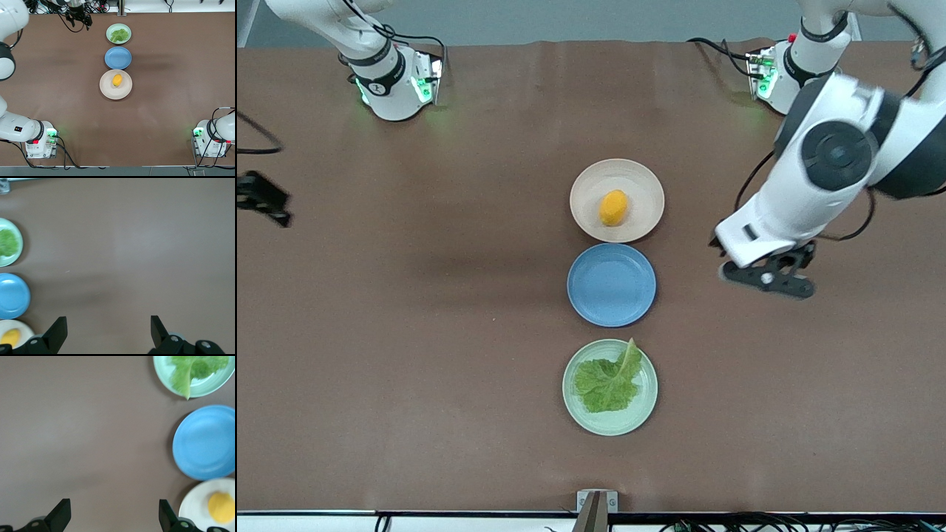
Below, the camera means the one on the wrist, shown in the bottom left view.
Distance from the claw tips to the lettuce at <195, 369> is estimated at 37.0 cm.
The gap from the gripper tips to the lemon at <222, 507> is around 38.1 cm.
